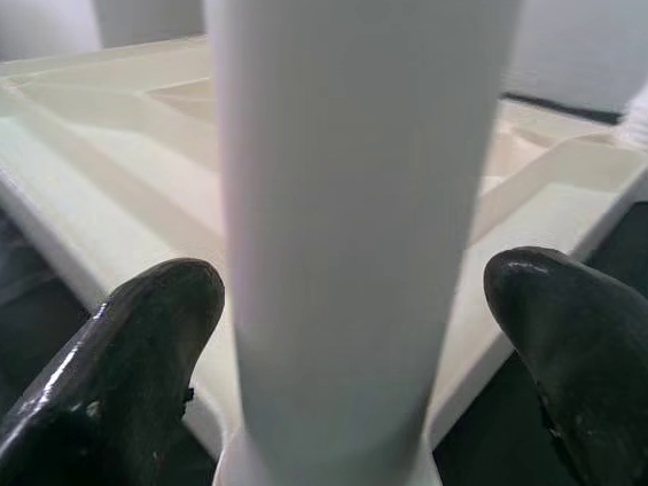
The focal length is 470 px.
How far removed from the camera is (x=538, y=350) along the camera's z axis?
8.1cm

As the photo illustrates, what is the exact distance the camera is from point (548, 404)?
0.257 feet

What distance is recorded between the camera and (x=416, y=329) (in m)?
0.073

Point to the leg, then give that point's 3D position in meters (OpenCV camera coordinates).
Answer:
[351,185], at (0.003, -0.007, 0.057)

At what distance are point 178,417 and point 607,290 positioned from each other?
0.072 metres

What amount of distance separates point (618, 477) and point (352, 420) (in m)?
0.037

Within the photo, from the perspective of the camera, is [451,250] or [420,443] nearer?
[451,250]

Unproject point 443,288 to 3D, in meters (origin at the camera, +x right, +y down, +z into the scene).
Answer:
(0.018, 0.007, 0.072)

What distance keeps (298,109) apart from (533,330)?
2.26 inches

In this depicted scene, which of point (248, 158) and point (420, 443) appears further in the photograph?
point (420, 443)

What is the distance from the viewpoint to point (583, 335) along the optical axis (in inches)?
2.79

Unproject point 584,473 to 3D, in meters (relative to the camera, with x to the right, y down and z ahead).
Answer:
(0.037, 0.033, 0.068)

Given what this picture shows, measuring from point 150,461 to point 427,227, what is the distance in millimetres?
51

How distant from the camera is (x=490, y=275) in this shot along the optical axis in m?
0.097

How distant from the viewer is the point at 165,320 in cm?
7.4

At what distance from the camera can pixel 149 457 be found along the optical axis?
67mm

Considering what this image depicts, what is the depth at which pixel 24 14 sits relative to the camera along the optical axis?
0.766 m
